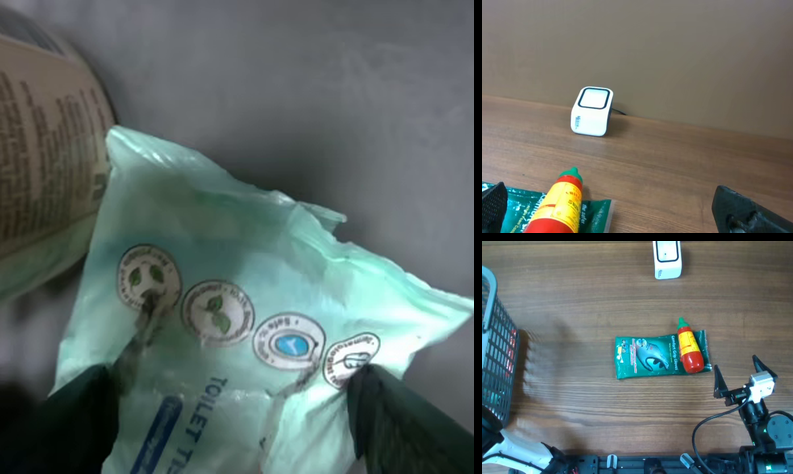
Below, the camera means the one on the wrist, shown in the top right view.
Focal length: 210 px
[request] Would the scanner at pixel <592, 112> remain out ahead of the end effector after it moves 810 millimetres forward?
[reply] No
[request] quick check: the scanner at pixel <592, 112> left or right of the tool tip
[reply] Left, that's it.
